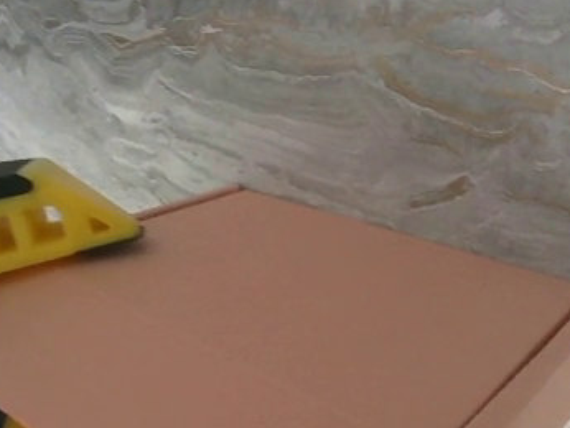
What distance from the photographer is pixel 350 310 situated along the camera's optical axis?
6.65 inches

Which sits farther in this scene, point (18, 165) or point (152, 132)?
point (152, 132)

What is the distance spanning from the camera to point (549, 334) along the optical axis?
0.529ft

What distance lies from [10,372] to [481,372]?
104mm

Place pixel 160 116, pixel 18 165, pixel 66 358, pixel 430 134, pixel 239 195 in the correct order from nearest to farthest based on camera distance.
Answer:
pixel 66 358
pixel 18 165
pixel 430 134
pixel 239 195
pixel 160 116

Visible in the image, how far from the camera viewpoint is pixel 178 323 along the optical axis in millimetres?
159

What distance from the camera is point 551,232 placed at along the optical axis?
0.634 ft

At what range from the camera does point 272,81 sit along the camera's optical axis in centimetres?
24.8

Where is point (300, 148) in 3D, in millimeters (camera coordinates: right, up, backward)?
(6, 24, -248)

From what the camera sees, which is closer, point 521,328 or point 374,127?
point 521,328

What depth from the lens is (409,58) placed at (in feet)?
0.689

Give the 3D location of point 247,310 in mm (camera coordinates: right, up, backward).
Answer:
(-10, -25, -167)

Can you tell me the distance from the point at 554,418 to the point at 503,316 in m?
0.029

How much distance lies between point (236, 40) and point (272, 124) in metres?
0.035

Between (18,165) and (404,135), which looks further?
(404,135)

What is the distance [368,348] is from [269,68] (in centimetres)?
13.2

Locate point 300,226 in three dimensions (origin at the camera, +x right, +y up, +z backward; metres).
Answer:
(0.006, -0.005, -0.231)

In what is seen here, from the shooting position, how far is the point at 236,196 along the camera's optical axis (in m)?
0.260

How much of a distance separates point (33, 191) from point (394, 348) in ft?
0.359

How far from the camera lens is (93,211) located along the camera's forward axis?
19.2 cm

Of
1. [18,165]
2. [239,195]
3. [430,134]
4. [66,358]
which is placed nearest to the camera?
[66,358]

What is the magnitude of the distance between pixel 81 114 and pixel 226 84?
0.346 ft

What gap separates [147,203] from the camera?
0.317 m
